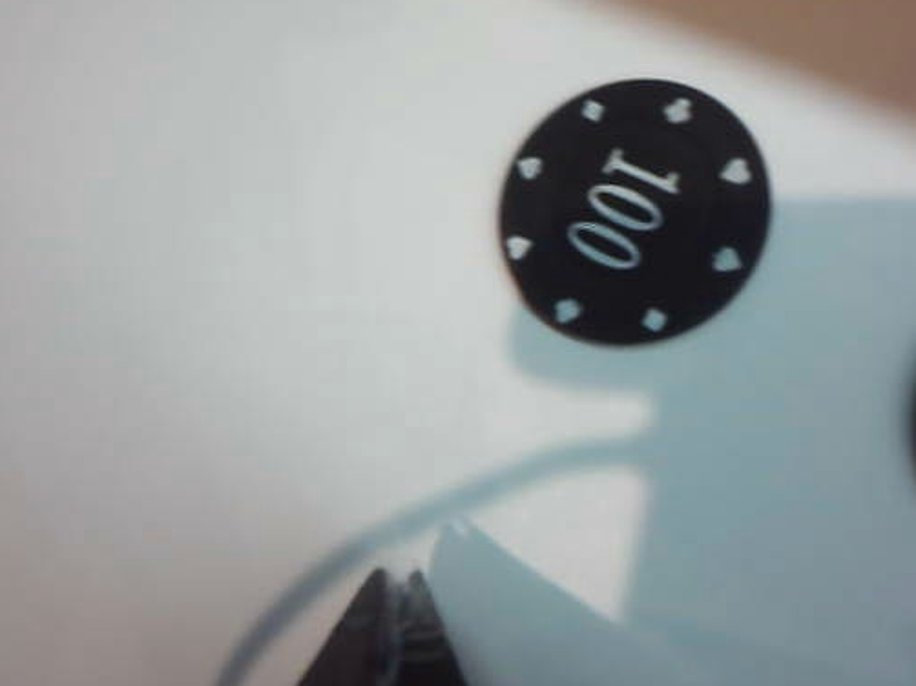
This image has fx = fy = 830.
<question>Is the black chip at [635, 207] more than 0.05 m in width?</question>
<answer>no</answer>
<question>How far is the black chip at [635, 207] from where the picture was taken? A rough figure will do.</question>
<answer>12 cm</answer>
